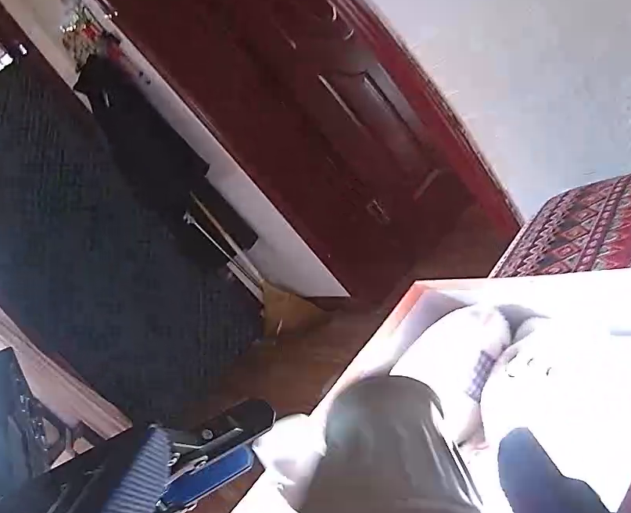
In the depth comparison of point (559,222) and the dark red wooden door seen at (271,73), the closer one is point (559,222).
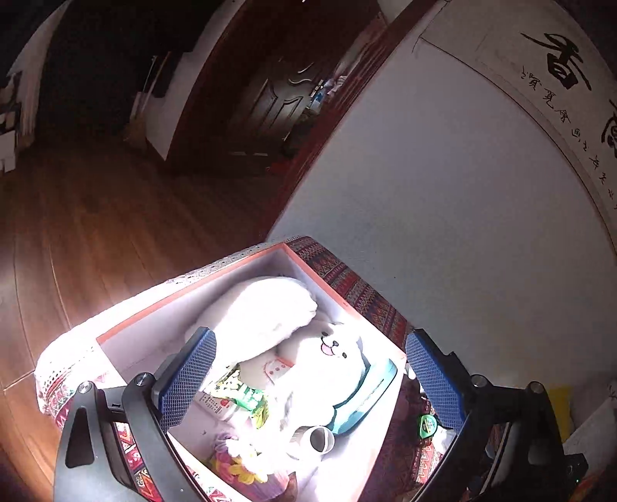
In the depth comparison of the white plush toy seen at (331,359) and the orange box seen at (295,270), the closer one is the white plush toy.
